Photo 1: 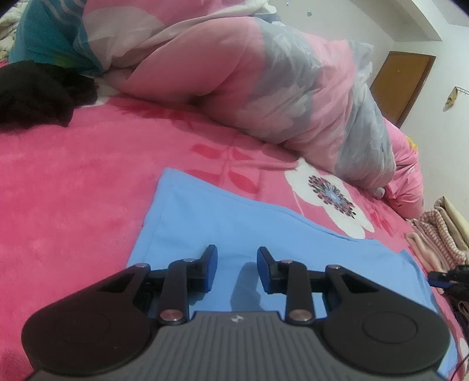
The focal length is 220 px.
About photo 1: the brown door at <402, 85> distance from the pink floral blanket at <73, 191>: 106 in
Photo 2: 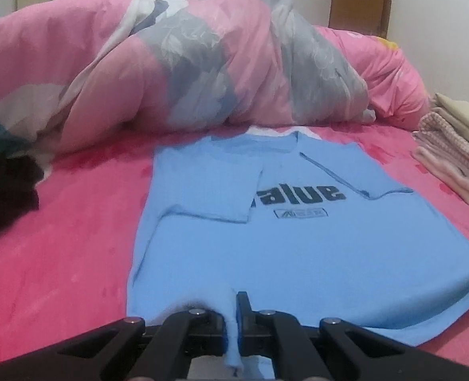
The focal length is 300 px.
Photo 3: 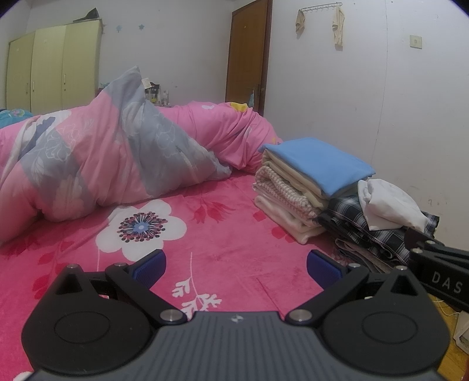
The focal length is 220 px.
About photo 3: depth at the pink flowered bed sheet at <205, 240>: 20 in
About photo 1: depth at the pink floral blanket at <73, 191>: 5 in
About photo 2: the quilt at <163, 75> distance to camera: 18 in
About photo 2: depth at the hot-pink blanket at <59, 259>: 11 in
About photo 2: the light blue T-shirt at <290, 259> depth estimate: 13 in
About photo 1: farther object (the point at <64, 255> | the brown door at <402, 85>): The brown door at <402, 85>
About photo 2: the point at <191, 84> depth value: 20 in
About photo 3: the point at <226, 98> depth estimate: 109 in
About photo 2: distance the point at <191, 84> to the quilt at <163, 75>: 2 in
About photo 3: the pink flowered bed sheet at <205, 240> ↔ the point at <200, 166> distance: 10 in
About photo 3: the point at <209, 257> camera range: 18 in
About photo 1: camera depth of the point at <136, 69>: 11 in
